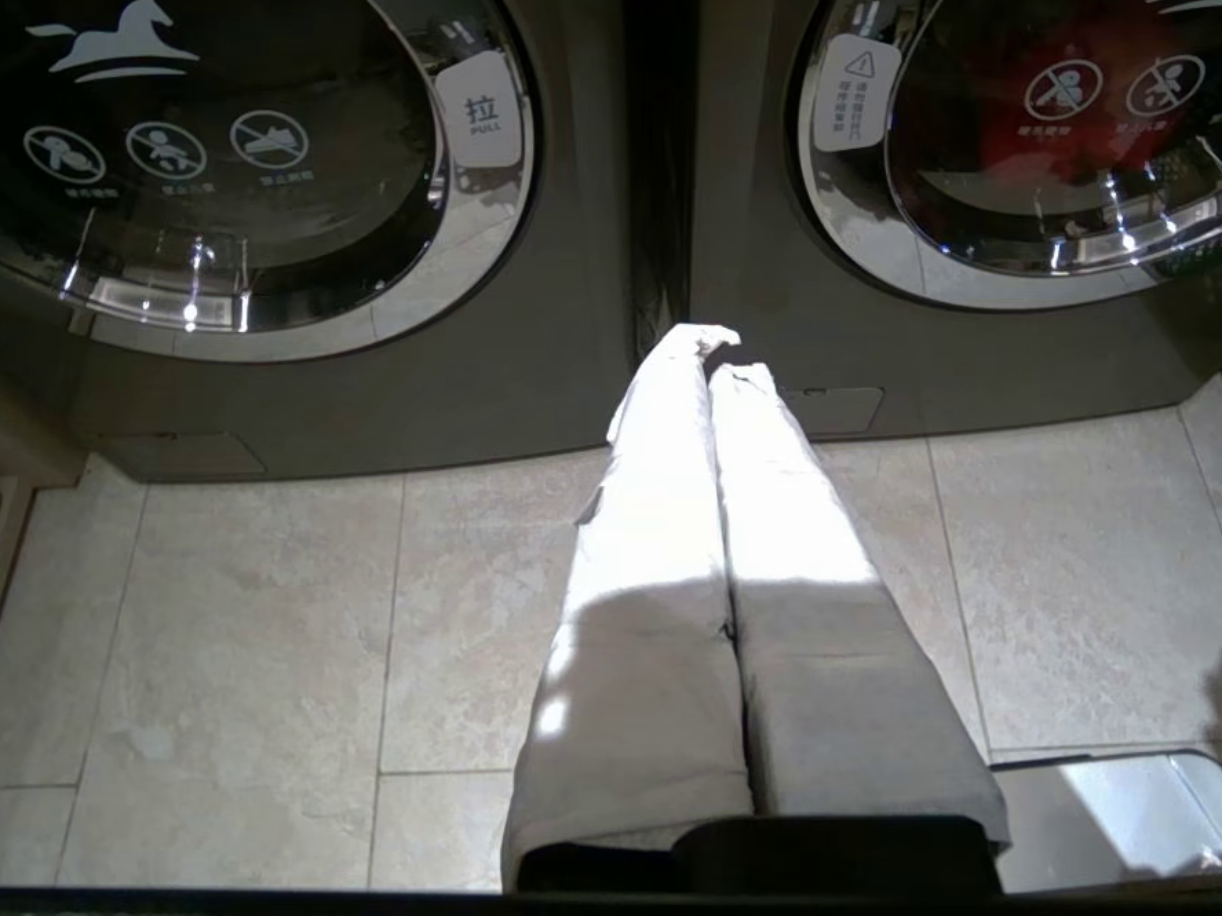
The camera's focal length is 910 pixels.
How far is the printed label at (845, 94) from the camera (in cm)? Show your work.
True size ≈ 5.6 cm
Opposite edges: (815, 87), (888, 104)
Apparent size = √((888 − 815)² + (104 − 87)²) = 75 px
Distance from the camera = focal length × true size ÷ apparent size = 910 × 5.6 ÷ 75 = 67.9 cm
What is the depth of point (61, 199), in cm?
70.0
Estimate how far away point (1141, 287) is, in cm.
87.1
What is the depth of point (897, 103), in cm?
66.7
